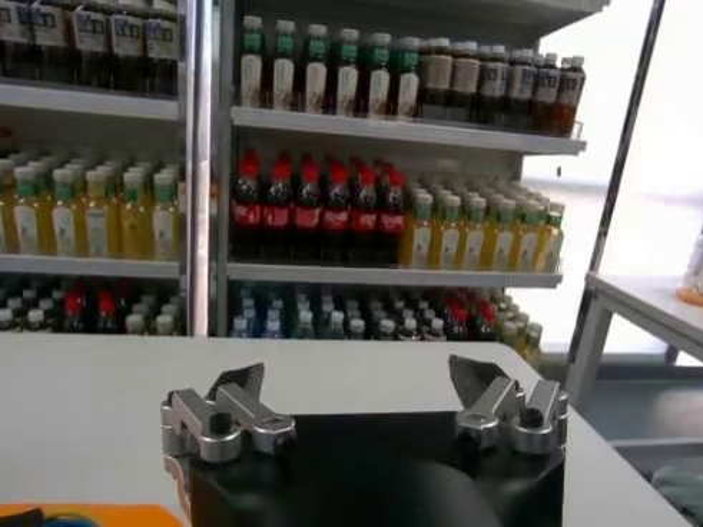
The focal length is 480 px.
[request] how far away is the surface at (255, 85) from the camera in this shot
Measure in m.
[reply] 1.073 metres
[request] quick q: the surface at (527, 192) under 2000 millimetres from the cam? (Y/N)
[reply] Y
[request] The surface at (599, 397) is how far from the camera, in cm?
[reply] 205.8 centimetres
